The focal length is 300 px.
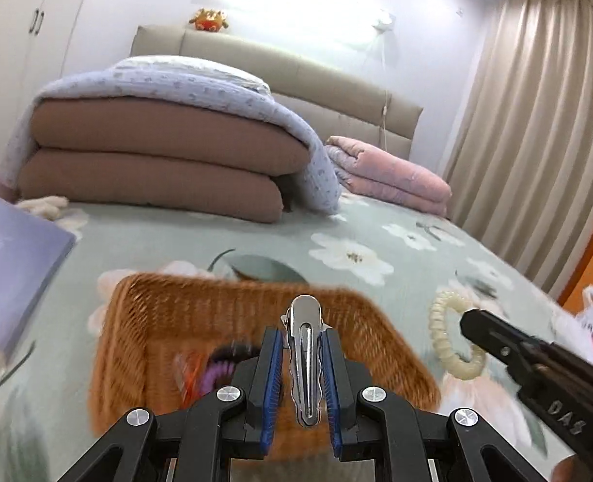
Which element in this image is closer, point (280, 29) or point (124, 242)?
point (124, 242)

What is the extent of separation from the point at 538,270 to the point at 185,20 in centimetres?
253.6

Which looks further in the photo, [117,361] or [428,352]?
[428,352]

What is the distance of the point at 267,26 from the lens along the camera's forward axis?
1.489 m

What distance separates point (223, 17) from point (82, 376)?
1.845 meters

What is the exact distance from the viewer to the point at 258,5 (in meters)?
1.405

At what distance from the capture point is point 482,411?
0.287 meters

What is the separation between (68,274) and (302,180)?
0.557m

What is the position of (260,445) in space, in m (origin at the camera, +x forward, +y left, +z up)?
(0.062, 0.009, -0.051)

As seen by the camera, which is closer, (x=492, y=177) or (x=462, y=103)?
(x=492, y=177)

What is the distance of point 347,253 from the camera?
2.088 feet

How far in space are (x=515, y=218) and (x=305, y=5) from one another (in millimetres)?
1889

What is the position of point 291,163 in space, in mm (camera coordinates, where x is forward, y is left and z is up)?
(663, 12, 176)

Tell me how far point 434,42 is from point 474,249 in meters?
1.719

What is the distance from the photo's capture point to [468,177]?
6.234ft

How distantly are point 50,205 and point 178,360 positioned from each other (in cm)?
37.9

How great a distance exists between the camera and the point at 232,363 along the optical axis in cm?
22.0

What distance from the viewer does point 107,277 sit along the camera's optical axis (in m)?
0.337

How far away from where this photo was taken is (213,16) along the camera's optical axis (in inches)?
51.65

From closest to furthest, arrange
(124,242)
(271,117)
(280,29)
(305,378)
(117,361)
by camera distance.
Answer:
(305,378)
(117,361)
(124,242)
(271,117)
(280,29)

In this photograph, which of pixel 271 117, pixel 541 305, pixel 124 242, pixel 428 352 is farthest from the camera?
pixel 541 305

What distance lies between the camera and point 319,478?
0.187 m

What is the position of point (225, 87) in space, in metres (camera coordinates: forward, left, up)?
(0.542, 0.145, 0.314)
